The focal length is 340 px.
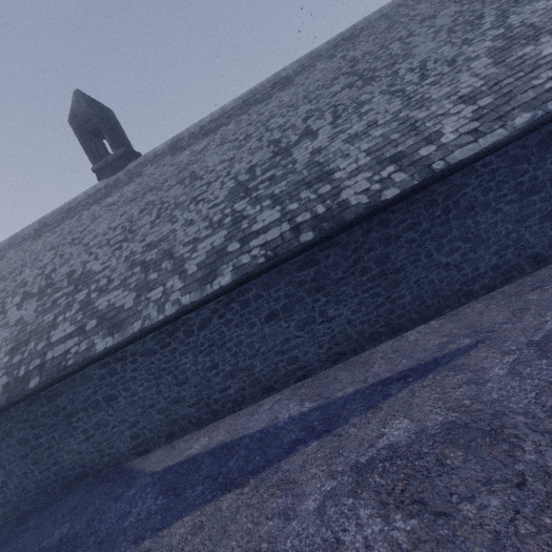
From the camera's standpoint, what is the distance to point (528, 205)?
7380 millimetres

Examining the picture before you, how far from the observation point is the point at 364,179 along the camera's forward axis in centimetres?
797

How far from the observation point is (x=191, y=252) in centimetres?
902

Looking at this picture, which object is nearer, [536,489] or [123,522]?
[536,489]

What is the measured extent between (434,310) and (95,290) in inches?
363

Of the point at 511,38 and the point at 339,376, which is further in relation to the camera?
the point at 511,38

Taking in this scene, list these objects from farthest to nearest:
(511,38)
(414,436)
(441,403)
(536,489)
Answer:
1. (511,38)
2. (441,403)
3. (414,436)
4. (536,489)

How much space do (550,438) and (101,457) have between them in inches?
375

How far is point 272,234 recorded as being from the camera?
26.7 feet

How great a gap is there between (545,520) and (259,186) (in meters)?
8.37

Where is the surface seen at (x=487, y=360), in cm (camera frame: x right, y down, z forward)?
(337, 133, 562)

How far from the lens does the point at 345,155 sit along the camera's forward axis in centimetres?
870

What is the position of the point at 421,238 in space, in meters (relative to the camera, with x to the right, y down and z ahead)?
(3.20, -0.86, 7.59)

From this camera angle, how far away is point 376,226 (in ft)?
24.9

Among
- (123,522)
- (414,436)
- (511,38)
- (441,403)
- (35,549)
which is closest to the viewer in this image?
(414,436)

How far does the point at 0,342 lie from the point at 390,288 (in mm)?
11614

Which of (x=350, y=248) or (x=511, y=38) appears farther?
(x=511, y=38)

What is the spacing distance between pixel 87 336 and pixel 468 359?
28.5 ft

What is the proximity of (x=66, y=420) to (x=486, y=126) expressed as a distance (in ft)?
40.4

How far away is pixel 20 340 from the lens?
389 inches

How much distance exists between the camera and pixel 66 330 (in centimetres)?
924

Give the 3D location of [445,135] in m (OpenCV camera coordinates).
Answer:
(3.84, -3.23, 7.74)

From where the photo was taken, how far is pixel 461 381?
5462 mm
